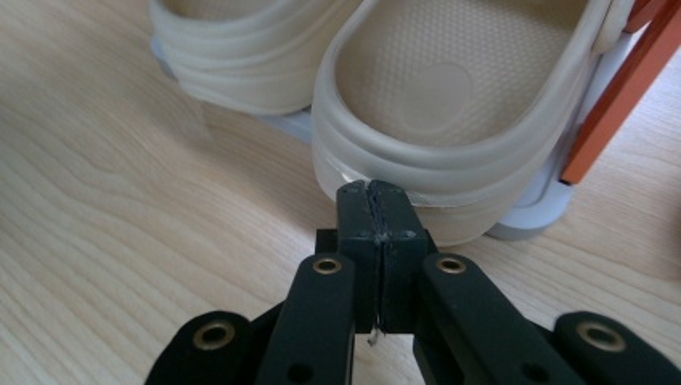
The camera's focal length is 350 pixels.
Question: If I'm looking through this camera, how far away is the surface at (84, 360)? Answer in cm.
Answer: 13.8 centimeters

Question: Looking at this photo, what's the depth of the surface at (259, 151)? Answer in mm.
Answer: 180 millimeters

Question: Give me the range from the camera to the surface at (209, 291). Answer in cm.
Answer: 14.7 centimeters

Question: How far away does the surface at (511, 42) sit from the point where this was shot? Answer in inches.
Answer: 5.7 inches

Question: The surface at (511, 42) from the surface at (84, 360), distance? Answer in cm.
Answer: 21.5 centimeters

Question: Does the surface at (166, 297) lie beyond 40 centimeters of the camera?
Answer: no

